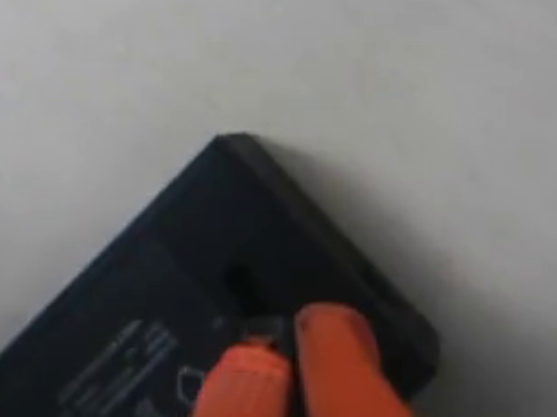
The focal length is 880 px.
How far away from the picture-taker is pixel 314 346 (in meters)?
0.107

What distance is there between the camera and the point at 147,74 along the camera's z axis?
0.159 m

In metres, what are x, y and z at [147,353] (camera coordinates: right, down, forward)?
(-0.020, 0.022, 0.136)

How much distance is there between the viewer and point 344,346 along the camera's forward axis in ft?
0.351

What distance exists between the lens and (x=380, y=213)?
6.15 inches

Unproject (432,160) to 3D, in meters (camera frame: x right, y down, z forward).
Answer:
(0.027, -0.009, 0.155)

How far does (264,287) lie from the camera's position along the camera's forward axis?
0.438 feet

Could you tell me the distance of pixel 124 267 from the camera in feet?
0.447

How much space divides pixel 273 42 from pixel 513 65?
4.2 centimetres

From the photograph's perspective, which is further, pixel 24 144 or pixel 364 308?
pixel 24 144

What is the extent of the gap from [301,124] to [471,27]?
34 mm

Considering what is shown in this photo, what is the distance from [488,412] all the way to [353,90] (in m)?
0.060

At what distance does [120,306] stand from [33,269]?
35mm

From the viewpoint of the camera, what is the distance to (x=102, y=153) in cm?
16.1

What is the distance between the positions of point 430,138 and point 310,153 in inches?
0.84

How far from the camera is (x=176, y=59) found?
0.159 m

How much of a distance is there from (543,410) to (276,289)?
0.053 meters

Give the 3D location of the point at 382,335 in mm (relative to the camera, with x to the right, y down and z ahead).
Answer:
(15, 19, 132)

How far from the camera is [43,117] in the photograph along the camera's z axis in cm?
16.2
